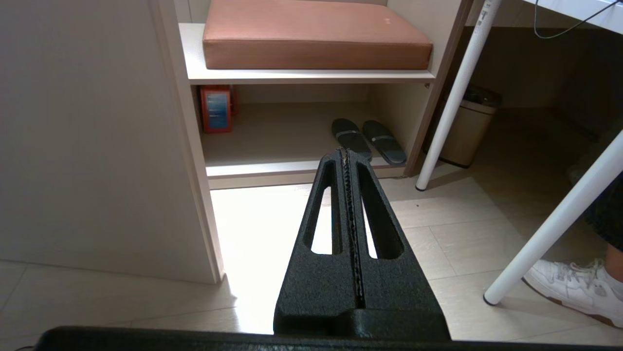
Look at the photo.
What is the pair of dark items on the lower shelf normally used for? Wearing on the feet
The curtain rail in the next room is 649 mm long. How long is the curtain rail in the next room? 649 mm
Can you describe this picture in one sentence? A black gripper points toward an open low cabinet holding a brownish-pink cushion, a red box and a pair of dark slippers, with white table legs and someone's white shoe on the right.
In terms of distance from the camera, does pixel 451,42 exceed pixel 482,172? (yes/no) no
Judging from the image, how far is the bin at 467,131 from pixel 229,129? 96.9 cm
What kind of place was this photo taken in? Indoors, in a room with a pale tiled or plank floor
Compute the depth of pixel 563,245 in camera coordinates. 106.2 cm
